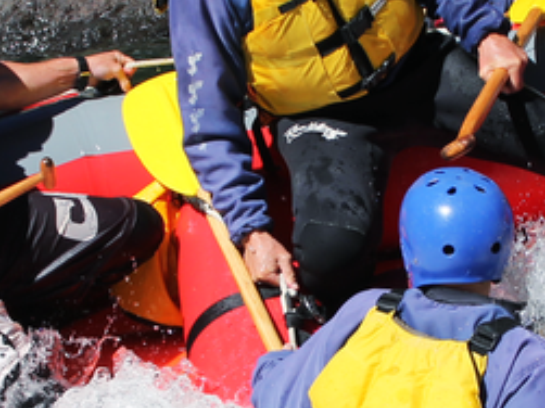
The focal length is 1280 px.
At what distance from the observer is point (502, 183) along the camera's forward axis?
3259mm

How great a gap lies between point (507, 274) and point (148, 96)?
117 cm

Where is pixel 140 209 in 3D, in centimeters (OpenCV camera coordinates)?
(-33, 1, 346)

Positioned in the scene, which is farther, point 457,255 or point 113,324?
point 113,324

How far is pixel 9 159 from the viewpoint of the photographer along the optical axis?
3.74 meters

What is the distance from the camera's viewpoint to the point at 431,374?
2016mm

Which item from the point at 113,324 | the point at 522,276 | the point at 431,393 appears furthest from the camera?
the point at 113,324

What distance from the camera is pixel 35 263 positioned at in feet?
10.9

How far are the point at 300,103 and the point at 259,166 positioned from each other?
0.23 m

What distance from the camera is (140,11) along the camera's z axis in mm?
11678

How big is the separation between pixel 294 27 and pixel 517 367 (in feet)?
4.22

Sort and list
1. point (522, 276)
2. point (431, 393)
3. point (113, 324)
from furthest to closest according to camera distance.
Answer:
1. point (113, 324)
2. point (522, 276)
3. point (431, 393)

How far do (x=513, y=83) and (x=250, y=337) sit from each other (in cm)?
88

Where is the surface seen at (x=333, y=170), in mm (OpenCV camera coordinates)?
(150, -81, 3099)

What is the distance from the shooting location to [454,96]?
10.4ft

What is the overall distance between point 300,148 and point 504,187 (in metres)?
0.54

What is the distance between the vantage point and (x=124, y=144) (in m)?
3.74

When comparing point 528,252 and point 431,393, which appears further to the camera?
point 528,252

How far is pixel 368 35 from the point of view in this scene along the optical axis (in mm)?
3077

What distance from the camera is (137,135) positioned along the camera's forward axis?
3547 mm

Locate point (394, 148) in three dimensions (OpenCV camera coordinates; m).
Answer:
(0.31, -0.14, 3.25)

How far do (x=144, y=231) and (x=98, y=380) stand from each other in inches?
20.1
